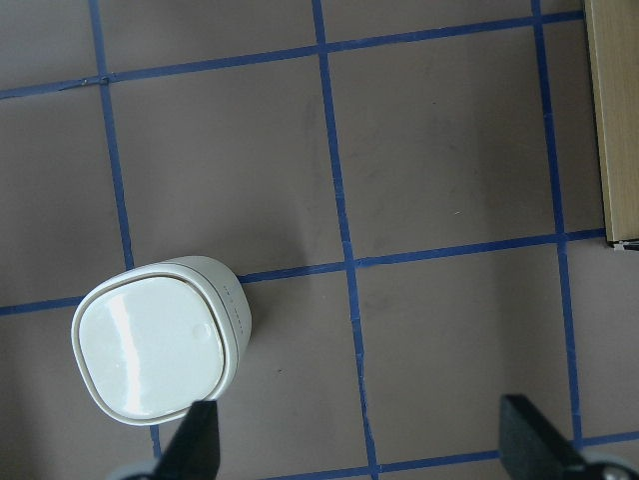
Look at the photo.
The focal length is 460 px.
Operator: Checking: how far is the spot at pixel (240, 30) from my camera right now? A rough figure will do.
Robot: Around 49cm.
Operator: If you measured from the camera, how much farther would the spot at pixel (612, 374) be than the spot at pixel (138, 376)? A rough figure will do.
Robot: Around 13cm.
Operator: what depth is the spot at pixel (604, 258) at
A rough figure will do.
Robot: Around 51cm.
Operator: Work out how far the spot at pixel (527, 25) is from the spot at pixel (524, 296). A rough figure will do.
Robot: Around 29cm.
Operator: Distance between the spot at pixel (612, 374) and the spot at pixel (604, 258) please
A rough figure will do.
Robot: Around 13cm.
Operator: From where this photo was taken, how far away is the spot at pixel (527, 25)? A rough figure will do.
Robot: Around 49cm.
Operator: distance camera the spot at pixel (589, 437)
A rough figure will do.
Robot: Around 52cm.
